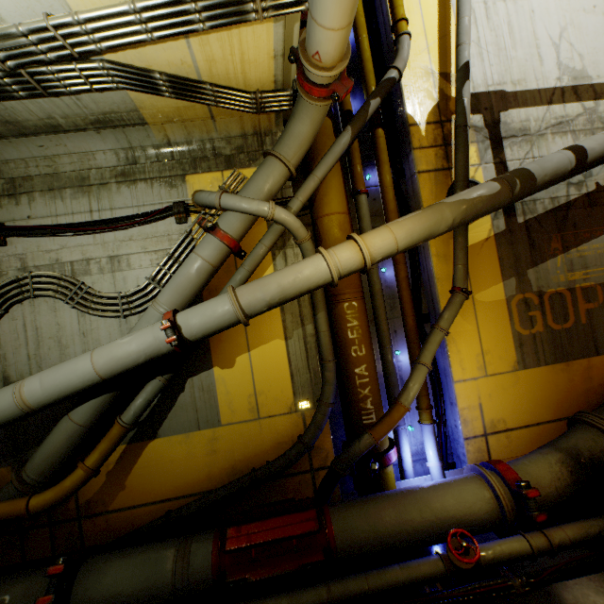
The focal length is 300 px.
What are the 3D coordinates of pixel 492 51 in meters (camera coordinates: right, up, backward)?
(3.81, 5.02, -6.05)

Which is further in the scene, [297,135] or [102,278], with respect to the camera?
[102,278]

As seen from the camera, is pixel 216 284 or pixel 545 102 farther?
pixel 545 102

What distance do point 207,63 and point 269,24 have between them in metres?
0.97

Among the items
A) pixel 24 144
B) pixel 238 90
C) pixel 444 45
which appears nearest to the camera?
pixel 238 90

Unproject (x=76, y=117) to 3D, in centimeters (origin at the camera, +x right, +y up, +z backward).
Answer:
(-343, 281, -460)

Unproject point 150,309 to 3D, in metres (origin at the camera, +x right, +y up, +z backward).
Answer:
(-2.31, -0.11, -4.61)

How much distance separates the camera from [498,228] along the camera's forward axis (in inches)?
231

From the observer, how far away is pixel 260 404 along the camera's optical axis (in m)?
5.34

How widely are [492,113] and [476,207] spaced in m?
2.94

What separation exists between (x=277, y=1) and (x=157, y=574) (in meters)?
6.98

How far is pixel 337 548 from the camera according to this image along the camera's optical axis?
13.4 feet

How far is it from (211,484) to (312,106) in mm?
6259

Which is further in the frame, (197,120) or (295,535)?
(197,120)

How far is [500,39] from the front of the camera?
6.09m

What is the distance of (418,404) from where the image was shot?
569 centimetres

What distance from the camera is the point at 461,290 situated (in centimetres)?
525

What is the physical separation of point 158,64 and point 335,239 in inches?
136

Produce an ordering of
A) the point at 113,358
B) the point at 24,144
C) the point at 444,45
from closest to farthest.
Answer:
the point at 113,358, the point at 24,144, the point at 444,45

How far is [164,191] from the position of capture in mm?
5383

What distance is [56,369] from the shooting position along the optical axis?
13.1ft

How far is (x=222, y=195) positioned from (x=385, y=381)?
4310 millimetres

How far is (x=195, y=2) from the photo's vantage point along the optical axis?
3133mm
